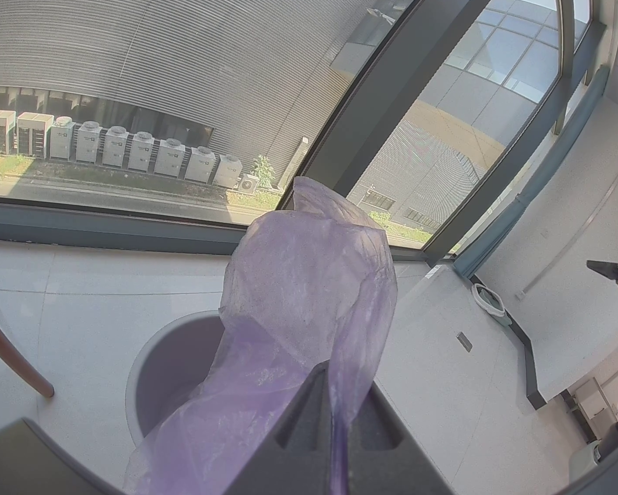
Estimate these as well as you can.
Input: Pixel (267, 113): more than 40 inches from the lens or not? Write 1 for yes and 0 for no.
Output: 0
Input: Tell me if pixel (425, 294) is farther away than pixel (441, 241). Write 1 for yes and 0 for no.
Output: 0
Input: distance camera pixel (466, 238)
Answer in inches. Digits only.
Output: 79.9
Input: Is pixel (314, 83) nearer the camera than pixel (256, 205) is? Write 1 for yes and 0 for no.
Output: 1
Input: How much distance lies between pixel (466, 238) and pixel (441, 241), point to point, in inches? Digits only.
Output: 27.9
